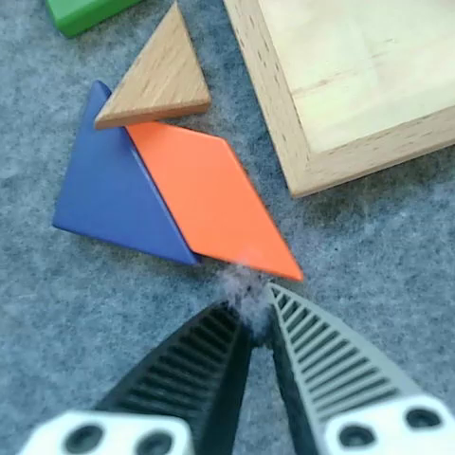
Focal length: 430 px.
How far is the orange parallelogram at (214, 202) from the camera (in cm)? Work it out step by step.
True span ≈ 2.5 cm
Endpoints: (177, 224), (250, 182)
Apparent span = sqrt((250 - 177)^2 + (224 - 182)^2) = 84 px
Distance = focal length * true span / apparent span = 430 * 2.5 / 84 = 12.8 cm
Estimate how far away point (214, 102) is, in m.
0.138
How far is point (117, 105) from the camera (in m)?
0.120
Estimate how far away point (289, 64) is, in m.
0.134
